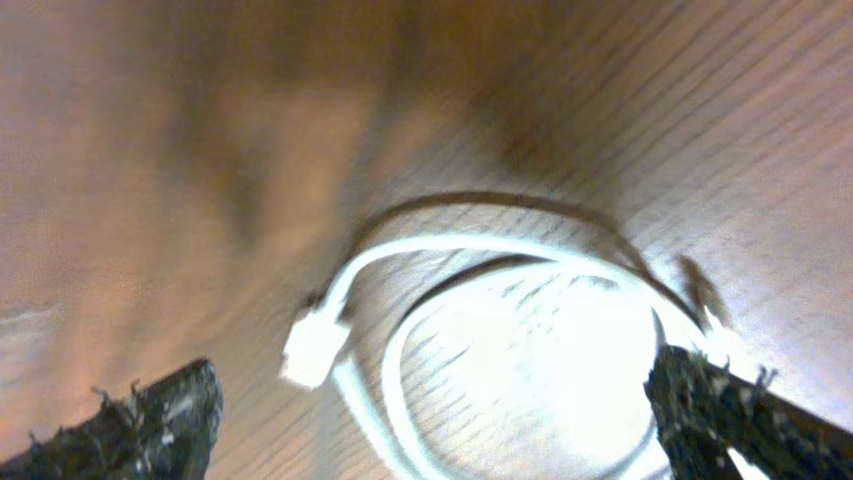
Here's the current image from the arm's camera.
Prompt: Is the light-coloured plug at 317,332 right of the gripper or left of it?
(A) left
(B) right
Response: A

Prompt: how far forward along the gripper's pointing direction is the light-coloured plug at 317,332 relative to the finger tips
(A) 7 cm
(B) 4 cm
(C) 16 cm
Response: B

